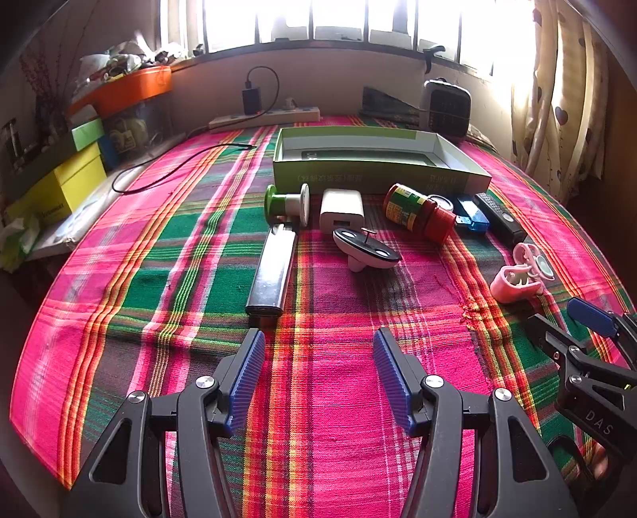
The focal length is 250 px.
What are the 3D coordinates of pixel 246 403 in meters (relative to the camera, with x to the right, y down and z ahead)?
(-0.027, 0.050, 0.080)

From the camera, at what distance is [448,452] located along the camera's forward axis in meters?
0.043

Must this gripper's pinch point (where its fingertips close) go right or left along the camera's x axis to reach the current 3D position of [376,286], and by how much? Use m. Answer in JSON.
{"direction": "right", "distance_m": 0.037}

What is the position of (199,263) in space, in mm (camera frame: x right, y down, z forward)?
(-88, -5, 168)

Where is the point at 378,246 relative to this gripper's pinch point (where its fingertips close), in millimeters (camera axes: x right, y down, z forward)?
(39, -50, 24)

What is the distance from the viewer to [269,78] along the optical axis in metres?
0.478

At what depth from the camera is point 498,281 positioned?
13.8 cm

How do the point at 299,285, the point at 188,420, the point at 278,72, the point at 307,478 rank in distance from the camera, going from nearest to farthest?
1. the point at 188,420
2. the point at 307,478
3. the point at 299,285
4. the point at 278,72

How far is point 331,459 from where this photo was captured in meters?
0.084

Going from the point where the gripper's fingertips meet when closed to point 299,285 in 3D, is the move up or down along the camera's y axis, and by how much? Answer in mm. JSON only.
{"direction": "up", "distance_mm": 25}

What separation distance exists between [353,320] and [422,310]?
0.044m

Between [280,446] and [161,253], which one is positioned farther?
[161,253]

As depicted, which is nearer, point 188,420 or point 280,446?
point 188,420

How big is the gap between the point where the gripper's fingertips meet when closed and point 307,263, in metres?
0.054

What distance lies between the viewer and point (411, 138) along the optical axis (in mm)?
318

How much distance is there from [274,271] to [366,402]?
92 millimetres

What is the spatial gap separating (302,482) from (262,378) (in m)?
0.055

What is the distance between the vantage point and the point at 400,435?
90mm

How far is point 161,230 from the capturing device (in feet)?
0.660

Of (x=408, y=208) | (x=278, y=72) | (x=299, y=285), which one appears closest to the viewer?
(x=299, y=285)

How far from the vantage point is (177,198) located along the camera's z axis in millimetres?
244

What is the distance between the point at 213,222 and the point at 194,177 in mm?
136

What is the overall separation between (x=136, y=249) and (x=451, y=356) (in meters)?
0.261

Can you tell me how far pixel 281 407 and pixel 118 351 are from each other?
113mm

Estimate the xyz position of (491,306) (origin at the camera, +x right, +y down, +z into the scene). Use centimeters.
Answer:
(12.0, 2.4, 13.8)

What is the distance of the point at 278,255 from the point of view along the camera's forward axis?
0.527ft

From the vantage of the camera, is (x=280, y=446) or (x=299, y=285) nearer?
(x=280, y=446)
